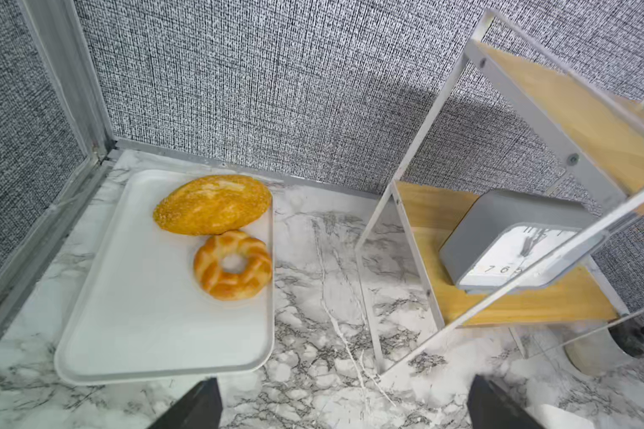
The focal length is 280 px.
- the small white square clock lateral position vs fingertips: 15.0 centimetres right
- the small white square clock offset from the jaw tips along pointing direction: 16.0 centimetres
